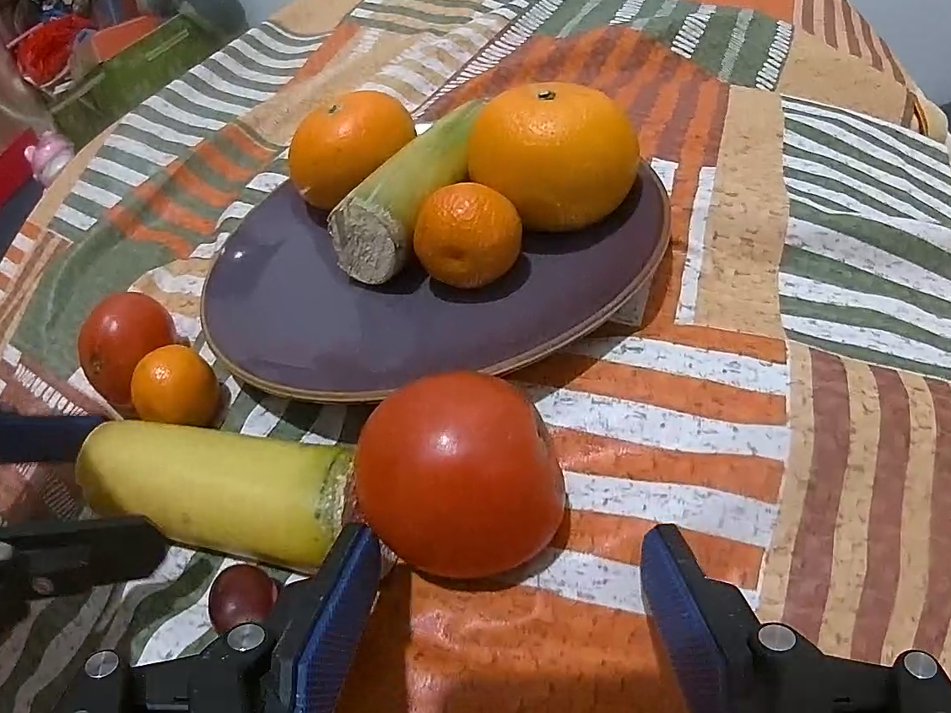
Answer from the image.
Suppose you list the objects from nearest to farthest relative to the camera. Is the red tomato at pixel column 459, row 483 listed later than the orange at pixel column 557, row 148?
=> no
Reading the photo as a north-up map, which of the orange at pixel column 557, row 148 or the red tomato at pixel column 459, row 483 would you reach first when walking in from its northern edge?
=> the orange
